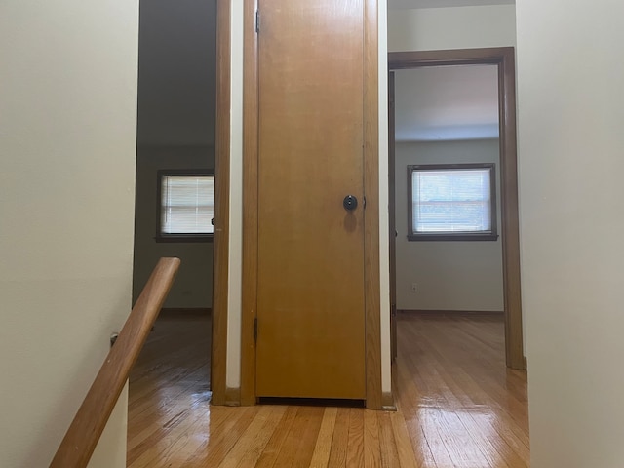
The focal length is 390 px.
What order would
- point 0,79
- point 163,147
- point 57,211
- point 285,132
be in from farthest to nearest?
point 163,147
point 285,132
point 57,211
point 0,79

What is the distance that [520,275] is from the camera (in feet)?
8.24

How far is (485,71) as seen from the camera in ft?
12.1

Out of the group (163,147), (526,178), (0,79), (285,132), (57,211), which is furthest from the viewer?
(163,147)

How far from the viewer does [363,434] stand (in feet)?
4.86

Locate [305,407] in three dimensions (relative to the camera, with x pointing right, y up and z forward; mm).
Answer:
(-29, -782, 1785)

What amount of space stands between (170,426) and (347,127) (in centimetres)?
149

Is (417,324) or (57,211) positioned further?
(417,324)

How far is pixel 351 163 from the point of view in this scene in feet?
6.04

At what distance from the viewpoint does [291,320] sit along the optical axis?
183cm

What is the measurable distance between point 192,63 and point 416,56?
6.33ft

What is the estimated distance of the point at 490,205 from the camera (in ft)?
17.4

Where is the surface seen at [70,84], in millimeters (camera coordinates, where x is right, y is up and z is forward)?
(-464, 288, 759)

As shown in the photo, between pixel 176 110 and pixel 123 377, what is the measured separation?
4.30 meters

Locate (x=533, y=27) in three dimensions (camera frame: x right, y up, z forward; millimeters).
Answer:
(577, 536, 1026)

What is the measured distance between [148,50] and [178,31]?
16.6 inches

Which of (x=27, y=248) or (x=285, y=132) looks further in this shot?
(x=285, y=132)

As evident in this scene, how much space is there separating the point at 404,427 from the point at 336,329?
0.48 metres

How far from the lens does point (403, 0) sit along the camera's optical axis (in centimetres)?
263

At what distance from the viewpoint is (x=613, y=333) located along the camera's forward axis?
0.69 m

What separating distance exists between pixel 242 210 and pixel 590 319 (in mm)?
1456

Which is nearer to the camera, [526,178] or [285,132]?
[526,178]

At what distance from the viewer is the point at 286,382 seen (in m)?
1.81
